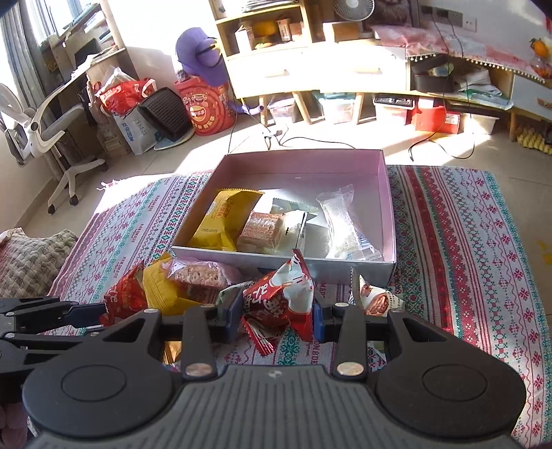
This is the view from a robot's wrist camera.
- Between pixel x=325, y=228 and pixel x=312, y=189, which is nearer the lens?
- pixel x=325, y=228
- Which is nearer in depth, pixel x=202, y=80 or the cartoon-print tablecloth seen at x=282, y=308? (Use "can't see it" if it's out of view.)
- can't see it
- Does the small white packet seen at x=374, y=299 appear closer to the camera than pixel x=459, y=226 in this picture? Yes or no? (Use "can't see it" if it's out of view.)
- yes
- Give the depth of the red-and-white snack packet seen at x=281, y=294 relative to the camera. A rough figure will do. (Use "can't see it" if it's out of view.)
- 124 millimetres
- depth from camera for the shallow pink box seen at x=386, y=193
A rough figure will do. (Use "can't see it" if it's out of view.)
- 288 millimetres
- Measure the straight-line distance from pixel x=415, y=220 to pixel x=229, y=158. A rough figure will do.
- 297 millimetres
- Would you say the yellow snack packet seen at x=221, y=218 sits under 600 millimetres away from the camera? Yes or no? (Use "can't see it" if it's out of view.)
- yes
